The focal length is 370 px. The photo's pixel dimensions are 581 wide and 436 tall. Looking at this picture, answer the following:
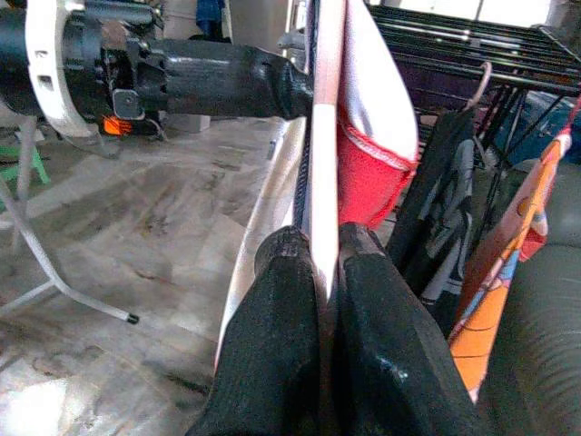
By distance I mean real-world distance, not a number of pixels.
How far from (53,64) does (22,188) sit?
0.871m

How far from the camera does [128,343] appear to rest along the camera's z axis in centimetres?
93.9

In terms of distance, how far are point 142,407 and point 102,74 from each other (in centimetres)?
86.5

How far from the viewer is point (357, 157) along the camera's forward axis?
133mm

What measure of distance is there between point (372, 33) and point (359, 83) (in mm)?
15

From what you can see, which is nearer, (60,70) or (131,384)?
(60,70)

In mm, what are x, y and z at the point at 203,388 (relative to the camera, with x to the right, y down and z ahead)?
(-205, 414, 868)

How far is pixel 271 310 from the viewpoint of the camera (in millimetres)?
62

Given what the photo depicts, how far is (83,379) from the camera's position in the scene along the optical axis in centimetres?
85.7

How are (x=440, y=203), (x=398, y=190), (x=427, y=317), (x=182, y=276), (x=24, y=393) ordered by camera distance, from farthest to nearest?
(x=182, y=276)
(x=24, y=393)
(x=440, y=203)
(x=398, y=190)
(x=427, y=317)

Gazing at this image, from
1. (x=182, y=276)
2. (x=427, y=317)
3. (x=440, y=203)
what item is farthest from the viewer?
(x=182, y=276)

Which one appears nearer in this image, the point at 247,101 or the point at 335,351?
the point at 335,351

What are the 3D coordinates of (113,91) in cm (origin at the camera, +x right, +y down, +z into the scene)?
(-7.9, -5.6, 16.3)

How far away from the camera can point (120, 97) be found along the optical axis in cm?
16.3

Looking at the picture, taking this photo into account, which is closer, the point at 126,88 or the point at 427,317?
the point at 427,317

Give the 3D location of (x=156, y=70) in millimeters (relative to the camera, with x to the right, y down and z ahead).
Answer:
(-59, -64, 161)

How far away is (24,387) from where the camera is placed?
829mm

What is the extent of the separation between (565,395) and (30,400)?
1046mm

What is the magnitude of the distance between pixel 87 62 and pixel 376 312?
16.1 centimetres

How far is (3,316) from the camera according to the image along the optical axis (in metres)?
0.963

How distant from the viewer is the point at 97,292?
106.4 cm

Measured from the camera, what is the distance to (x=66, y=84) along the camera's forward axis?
160mm

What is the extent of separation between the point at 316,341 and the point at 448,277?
0.557m
